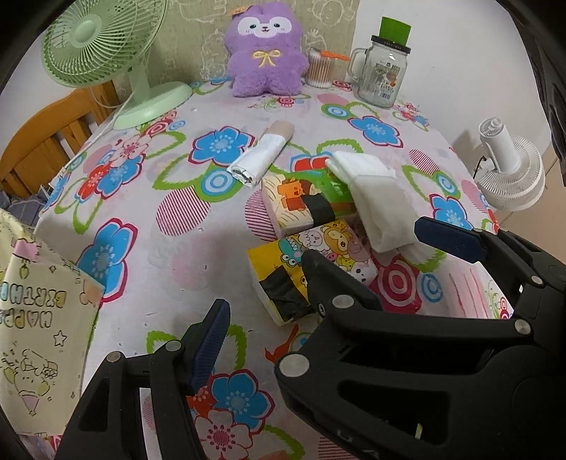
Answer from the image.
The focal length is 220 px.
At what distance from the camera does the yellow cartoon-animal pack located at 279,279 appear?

It's 12.8 cm away.

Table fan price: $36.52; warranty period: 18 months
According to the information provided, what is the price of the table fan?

$36.52

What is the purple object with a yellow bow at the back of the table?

A plush toy

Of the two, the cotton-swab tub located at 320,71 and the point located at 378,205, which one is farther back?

It's the cotton-swab tub.

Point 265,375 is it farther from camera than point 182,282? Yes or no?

no

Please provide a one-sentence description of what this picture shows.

A black robotic gripper is positioned over a table with a patterned cloth, on which there are two colorful packs, white fabric items, a purple plush toy, a glass jar and a green fan.

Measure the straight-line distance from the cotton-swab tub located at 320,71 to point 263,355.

I get 44.8 cm.

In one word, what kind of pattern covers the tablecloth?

Floral

